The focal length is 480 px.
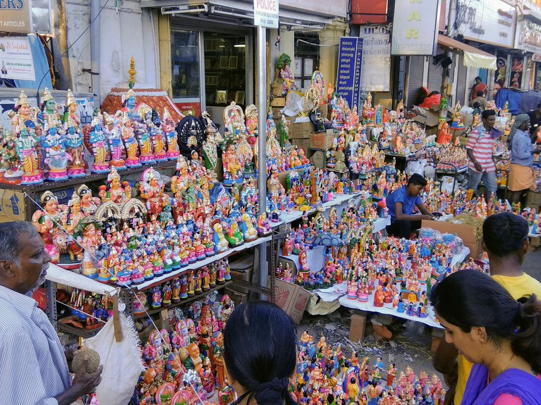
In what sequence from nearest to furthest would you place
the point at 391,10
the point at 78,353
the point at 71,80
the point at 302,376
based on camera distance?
1. the point at 78,353
2. the point at 302,376
3. the point at 71,80
4. the point at 391,10

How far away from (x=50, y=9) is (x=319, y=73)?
155 inches

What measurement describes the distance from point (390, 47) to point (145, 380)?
7439mm

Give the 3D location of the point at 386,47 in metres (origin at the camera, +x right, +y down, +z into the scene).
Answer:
(2.11, -2.83, 8.66)

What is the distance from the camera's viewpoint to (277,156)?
528 centimetres

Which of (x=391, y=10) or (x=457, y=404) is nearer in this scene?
(x=457, y=404)

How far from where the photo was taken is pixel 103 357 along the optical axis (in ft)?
8.88

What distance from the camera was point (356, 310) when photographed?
14.0ft

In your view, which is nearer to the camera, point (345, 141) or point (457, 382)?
point (457, 382)

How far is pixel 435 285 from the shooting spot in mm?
1575

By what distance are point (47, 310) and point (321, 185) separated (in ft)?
10.5

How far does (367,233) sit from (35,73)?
139 inches

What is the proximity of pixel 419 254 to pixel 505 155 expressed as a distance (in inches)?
173

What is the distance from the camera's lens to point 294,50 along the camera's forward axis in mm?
8116

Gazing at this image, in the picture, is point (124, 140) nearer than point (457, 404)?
No

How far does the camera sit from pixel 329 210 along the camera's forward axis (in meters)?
5.51

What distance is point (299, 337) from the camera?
431 cm

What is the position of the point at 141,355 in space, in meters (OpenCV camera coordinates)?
(-0.81, 0.97, 3.07)

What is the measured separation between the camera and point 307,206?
202 inches

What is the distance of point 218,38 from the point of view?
7.36 meters

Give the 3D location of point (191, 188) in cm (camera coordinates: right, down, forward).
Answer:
(-62, -11, 383)

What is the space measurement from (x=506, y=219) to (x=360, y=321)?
2109 mm

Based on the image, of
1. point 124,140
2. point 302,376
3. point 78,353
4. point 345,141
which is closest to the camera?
point 78,353
